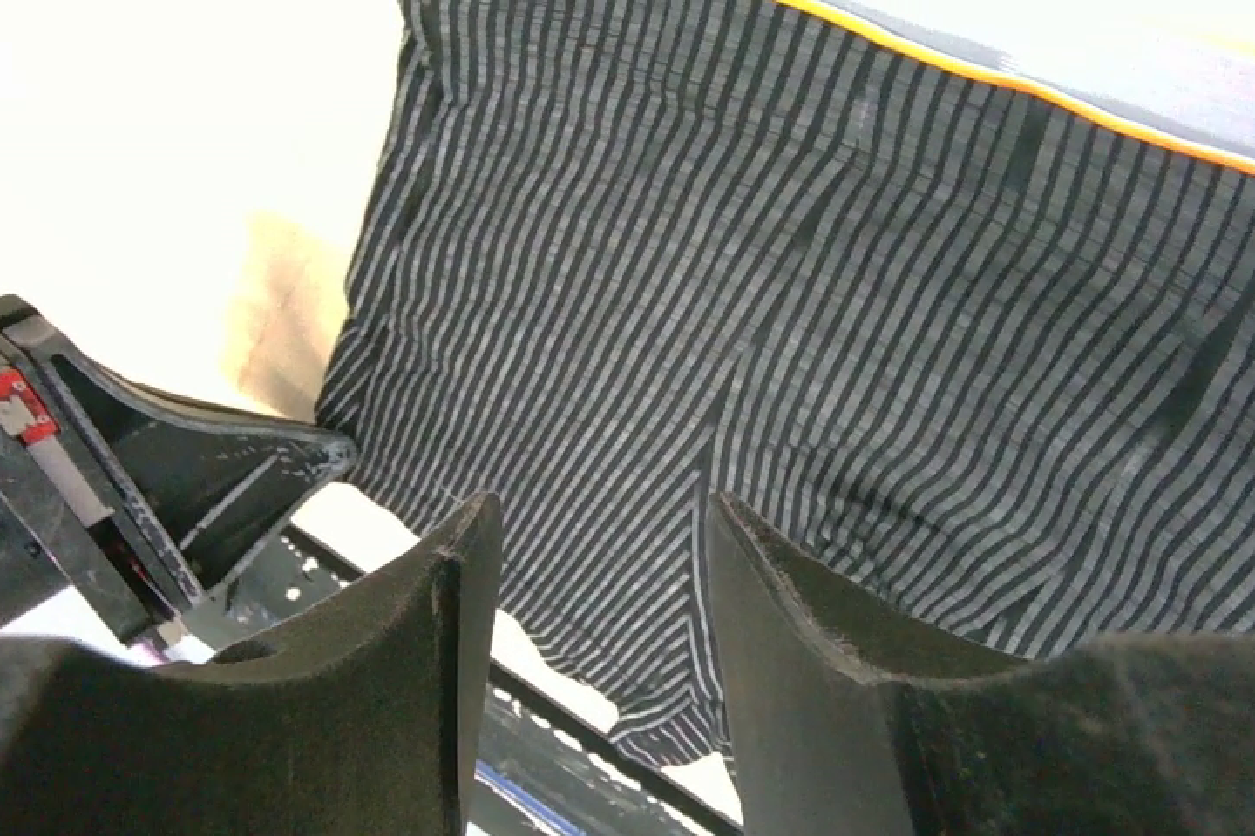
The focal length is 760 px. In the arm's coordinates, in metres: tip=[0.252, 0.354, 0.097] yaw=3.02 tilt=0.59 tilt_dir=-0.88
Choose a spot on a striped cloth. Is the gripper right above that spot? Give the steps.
Striped cloth: at (764, 269)
Where the gripper would land: (734, 357)
Error right in the picture ≈ 0.007 m
Error up in the picture ≈ 0.026 m
Picture right, in the arm's axes = (cos(yaw), sin(yaw)) = (cos(3.02), sin(3.02)) = (-0.993, 0.121)
Picture up, in the arm's axes = (-sin(yaw), cos(yaw)) = (-0.121, -0.993)
Move = error right × picture right + error up × picture up = 0.007 × (-0.993, 0.121) + 0.026 × (-0.121, -0.993) = (-0.010, -0.025) m
Target = tip + move = (0.252, 0.354) + (-0.010, -0.025) = (0.242, 0.329) m
Length of the move = √((-0.010)² + (-0.025)²) = 0.027 m
Lined up (within 0.02 m)? 0.027 ≥ 0.02, so no
